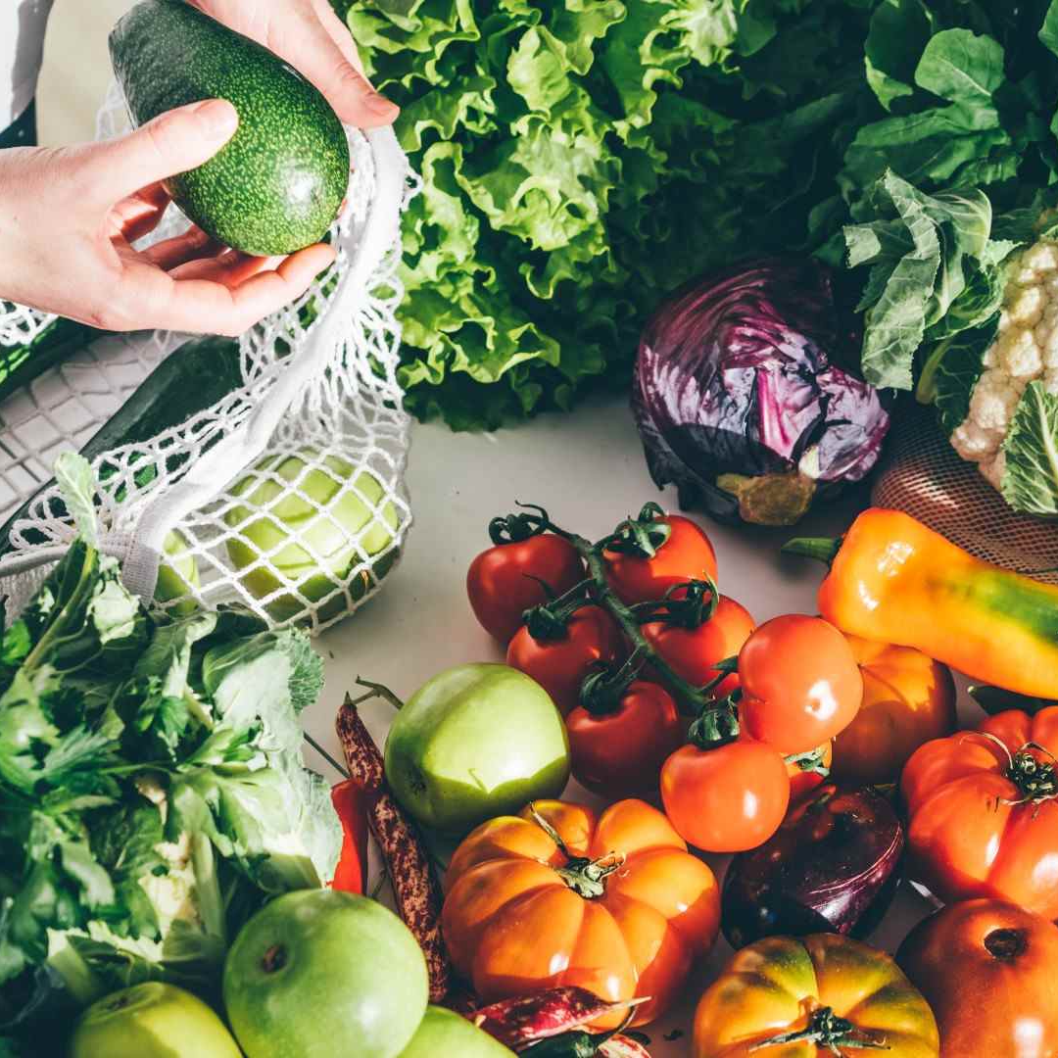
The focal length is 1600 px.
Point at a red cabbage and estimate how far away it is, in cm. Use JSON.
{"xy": [755, 392], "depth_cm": 72.9}
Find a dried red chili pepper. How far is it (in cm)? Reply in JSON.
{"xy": [397, 845], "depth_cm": 63.7}
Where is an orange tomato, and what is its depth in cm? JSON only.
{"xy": [581, 904], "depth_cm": 58.7}
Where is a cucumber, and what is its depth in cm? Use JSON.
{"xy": [150, 414], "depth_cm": 74.3}
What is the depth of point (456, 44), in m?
0.72
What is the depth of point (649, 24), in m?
0.70
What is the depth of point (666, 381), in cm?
74.7
